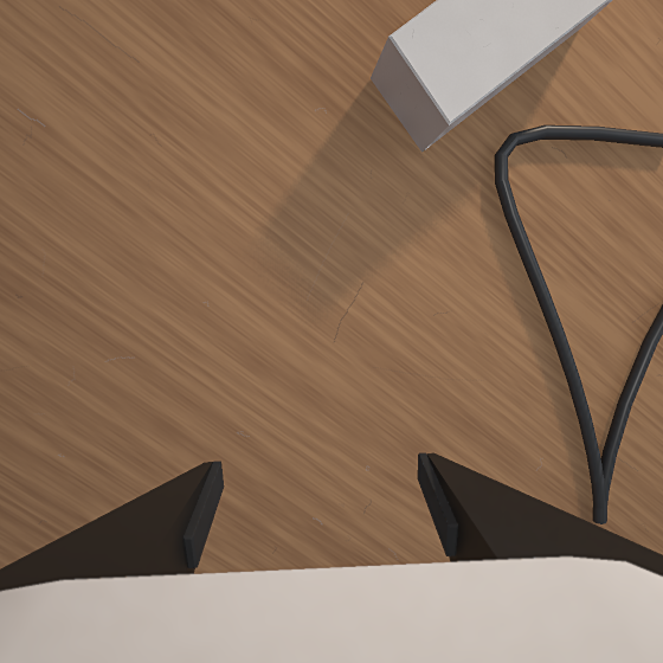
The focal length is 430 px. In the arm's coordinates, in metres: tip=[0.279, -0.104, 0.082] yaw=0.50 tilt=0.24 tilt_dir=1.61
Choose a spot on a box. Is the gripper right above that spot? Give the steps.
Box: at (468, 56)
Spot straight below the gripper: (300, 399)
Error right in the image: about 0.072 m
Error up in the image: about 0.144 m
Image right, in the arm's axes = (cos(yaw), sin(yaw)) = (cos(0.50), sin(0.50)) = (0.878, 0.479)
Image up, in the arm's axes = (-sin(yaw), cos(yaw)) = (-0.479, 0.878)
Move = error right * image right + error up * image up = 0.072 * (0.878, 0.479) + 0.144 * (-0.479, 0.878) = (-0.006, 0.161) m
New position = tip + move = (0.279, -0.104) + (-0.006, 0.161) = (0.273, 0.057) m
Distance to move = sqrt((-0.006)^2 + 0.161^2) = 0.161 m
Lined up (within 0.02 m)? 0.161 >= 0.02, so no
